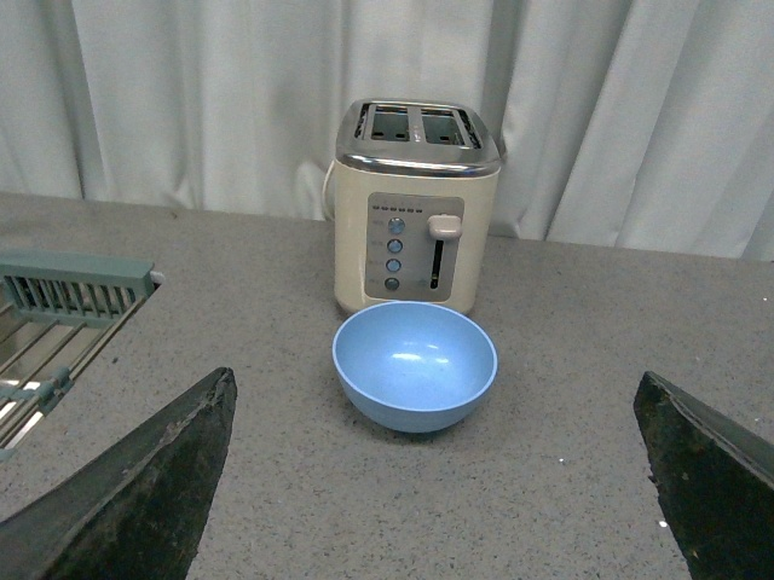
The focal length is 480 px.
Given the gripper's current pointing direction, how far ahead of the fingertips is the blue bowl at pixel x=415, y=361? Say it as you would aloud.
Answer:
two hundred eighty-nine millimetres
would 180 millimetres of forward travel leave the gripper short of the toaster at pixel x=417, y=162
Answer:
yes
